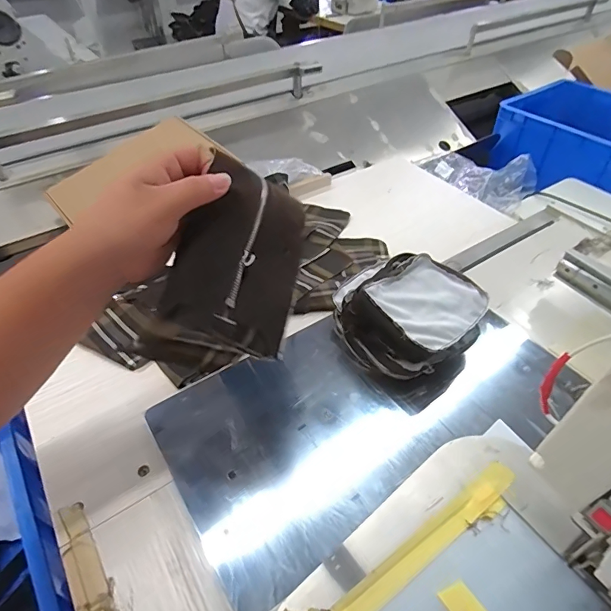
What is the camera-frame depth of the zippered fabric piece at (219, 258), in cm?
36.9
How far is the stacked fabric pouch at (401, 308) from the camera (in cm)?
53.8
